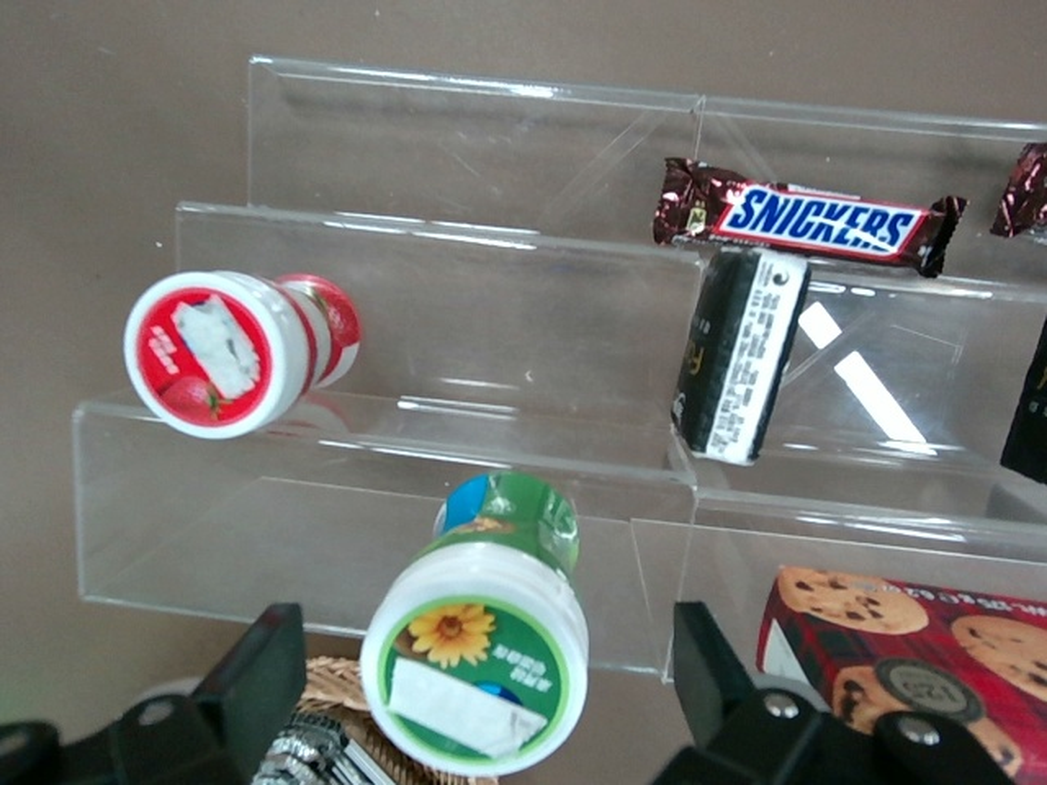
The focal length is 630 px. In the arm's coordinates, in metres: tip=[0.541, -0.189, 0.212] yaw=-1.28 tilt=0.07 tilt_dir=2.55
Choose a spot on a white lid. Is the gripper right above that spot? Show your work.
White lid: pixel (475, 658)
Where the gripper would land: (491, 609)
Error right in the image: about -0.003 m
Error up in the image: about -0.006 m
Image right, in the arm's axes = (cos(yaw), sin(yaw)) = (cos(-1.28), sin(-1.28)) = (0.287, -0.958)
Image up, in the arm's axes = (-sin(yaw), cos(yaw)) = (0.958, 0.287)
Move = error right * image right + error up * image up = -0.003 * (0.287, -0.958) + (-0.006) * (0.958, 0.287) = (-0.007, 0.001) m
Goal = tip + move = (0.541, -0.189) + (-0.007, 0.001) = (0.534, -0.188) m
Length of the move = sqrt((-0.007)^2 + 0.001^2) = 0.007 m
Lined up (within 0.02 m)? 0.007 < 0.02, so yes
